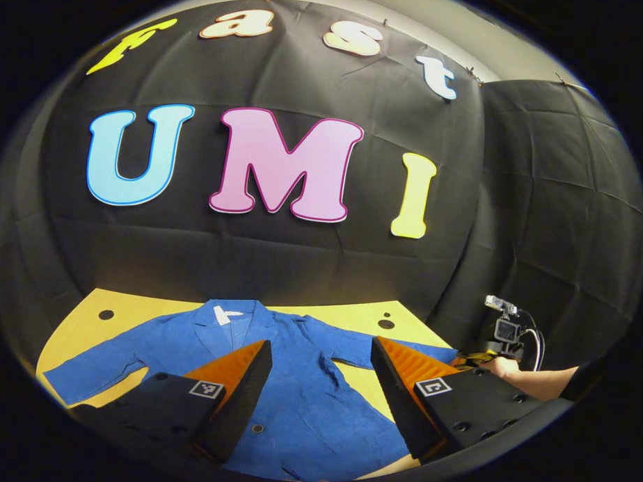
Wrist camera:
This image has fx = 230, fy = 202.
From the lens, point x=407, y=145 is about 61.5 cm away.
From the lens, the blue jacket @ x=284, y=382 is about 34.2 cm away.
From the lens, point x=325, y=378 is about 38.3 cm away.
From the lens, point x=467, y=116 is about 65.7 cm away.
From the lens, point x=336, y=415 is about 27.3 cm away.
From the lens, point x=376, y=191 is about 63.0 cm away.
